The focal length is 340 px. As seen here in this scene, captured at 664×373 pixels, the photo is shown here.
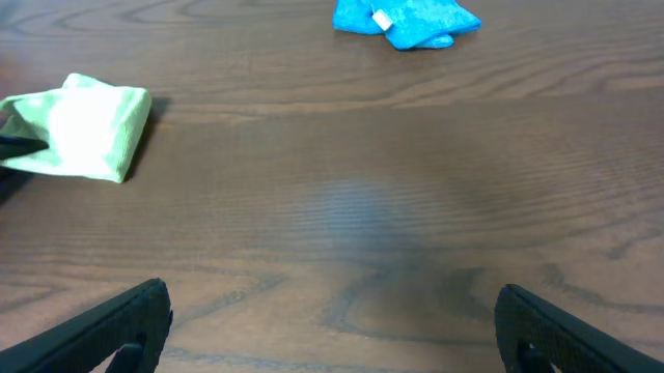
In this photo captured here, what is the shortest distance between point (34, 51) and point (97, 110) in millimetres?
264

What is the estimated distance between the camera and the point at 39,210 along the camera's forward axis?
0.338 metres

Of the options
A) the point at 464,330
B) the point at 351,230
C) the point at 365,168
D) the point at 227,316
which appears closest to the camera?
the point at 464,330

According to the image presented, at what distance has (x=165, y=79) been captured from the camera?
0.430 metres

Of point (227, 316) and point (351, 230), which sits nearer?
point (227, 316)

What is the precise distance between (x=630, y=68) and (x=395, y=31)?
26.0cm

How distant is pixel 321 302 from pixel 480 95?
10.82 inches

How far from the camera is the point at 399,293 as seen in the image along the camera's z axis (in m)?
0.264

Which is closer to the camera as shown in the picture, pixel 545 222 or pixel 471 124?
pixel 545 222

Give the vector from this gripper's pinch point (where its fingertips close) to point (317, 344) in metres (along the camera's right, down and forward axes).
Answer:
(-0.008, 0.084, 0.155)

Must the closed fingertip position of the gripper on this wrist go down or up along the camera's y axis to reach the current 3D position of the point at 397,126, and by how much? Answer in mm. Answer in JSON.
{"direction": "up", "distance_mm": 96}

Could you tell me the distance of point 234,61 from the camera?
0.435m

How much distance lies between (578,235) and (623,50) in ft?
0.856

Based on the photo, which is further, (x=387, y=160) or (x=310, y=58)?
(x=310, y=58)

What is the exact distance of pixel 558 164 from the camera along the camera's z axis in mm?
312

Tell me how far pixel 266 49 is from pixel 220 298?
12.66 inches

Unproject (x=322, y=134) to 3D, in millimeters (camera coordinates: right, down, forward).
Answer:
(-7, -54, 357)

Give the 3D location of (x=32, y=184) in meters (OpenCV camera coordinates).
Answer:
(-0.318, 0.000, 0.357)

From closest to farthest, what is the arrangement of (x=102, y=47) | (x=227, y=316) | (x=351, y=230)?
(x=227, y=316), (x=351, y=230), (x=102, y=47)

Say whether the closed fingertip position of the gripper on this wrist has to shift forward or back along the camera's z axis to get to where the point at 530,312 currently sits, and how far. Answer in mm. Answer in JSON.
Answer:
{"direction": "back", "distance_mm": 18}

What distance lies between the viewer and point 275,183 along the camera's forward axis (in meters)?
0.329

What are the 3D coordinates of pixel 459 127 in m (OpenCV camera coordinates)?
(0.133, -0.059, 0.345)

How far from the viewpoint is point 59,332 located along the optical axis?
0.068m

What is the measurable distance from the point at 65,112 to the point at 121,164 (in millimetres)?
87

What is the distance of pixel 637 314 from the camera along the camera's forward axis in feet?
0.791

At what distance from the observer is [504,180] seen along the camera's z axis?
30.8cm

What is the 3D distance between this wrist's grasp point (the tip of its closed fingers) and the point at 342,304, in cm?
17.9
